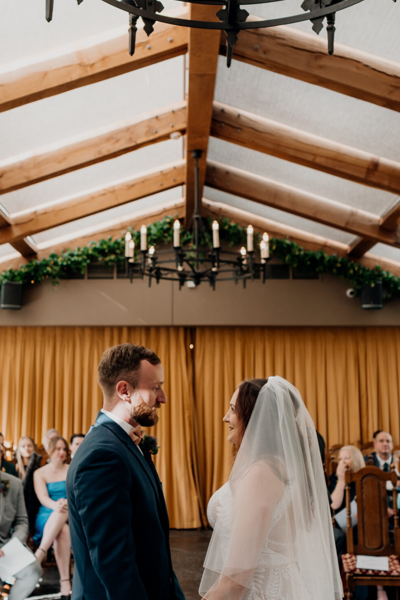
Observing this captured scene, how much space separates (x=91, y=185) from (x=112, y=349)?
20.1 feet

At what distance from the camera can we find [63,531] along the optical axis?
5.64 metres

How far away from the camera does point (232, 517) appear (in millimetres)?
2047

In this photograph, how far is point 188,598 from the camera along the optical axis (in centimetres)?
520

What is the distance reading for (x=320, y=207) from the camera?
828cm

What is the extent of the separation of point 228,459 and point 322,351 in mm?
2178

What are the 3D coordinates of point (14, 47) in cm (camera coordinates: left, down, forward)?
(132, -178, 487)

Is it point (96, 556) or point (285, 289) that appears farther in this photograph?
point (285, 289)

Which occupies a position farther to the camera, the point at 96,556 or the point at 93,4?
the point at 93,4

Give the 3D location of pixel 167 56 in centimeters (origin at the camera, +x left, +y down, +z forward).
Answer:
(26, -188, 540)

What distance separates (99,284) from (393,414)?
4.77 meters

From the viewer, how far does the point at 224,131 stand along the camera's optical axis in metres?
6.93

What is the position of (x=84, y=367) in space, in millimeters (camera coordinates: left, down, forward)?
(1736, 1027, 10001)

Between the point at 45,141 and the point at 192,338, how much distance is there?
4.44 m

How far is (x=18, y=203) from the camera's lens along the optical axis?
7.72 m

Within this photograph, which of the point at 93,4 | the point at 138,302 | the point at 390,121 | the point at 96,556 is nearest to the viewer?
the point at 96,556

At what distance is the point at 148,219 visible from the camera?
9.91 metres

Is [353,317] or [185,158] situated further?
[353,317]

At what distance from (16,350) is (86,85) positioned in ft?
18.4

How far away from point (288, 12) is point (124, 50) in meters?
1.22

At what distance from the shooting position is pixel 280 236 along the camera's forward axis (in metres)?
9.91

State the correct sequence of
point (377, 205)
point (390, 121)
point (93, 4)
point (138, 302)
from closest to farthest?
point (93, 4) → point (390, 121) → point (377, 205) → point (138, 302)

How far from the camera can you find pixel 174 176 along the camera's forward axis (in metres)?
8.46
